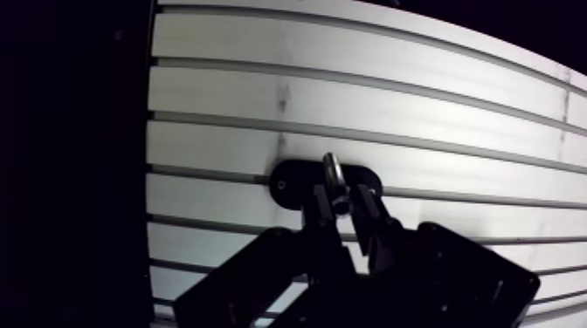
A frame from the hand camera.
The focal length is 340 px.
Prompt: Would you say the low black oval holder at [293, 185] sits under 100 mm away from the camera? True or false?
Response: false

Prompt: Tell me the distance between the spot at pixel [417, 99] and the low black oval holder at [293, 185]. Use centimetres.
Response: 14.2 cm

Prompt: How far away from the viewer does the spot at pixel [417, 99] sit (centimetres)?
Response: 29.2 cm

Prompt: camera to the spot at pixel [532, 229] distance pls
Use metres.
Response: 0.328 m

